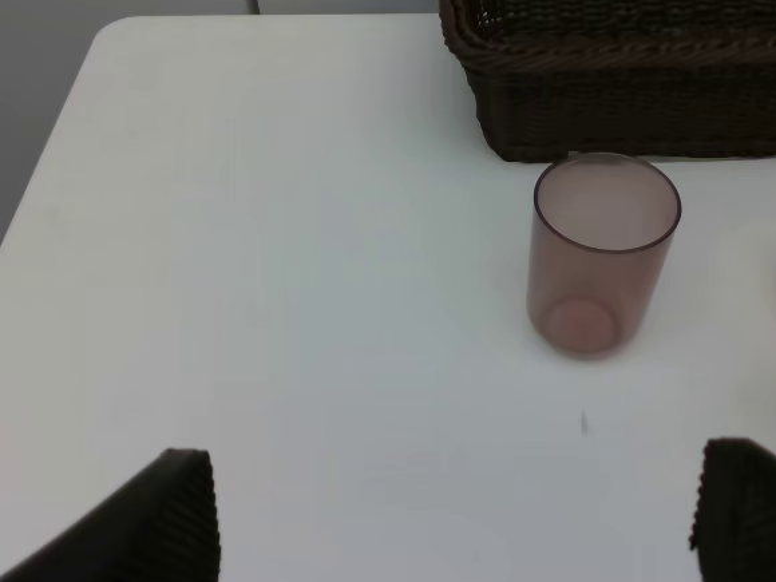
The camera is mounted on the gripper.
If you faced the camera, which of your ears, left or right, would be nearer to the translucent pink cup?
left
If the gripper was sweeping rightward in the camera view to line up with the translucent pink cup and stopped now, which describes its error, stopped short or overshot?
stopped short
In a left-right mirrored copy of this photo, which side shows the dark basket at pixel <693, 51>, right or left?
left
